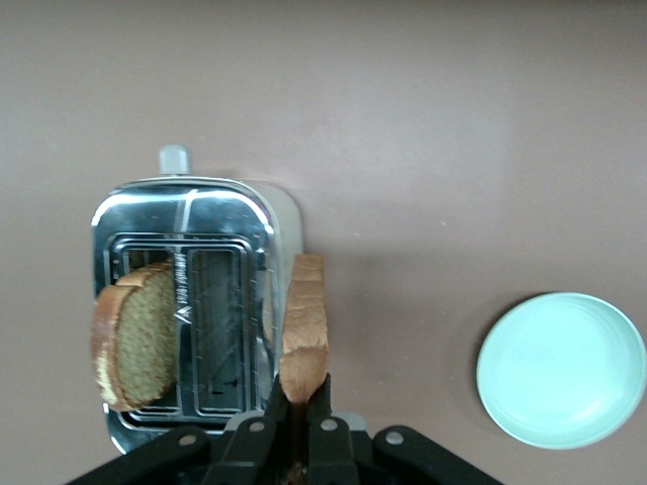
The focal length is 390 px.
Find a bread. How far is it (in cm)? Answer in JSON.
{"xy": [133, 341], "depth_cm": 29.2}
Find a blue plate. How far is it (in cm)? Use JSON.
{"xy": [560, 369], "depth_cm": 48.8}
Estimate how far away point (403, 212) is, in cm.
47.8
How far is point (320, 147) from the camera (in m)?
0.472
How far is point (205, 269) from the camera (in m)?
0.325
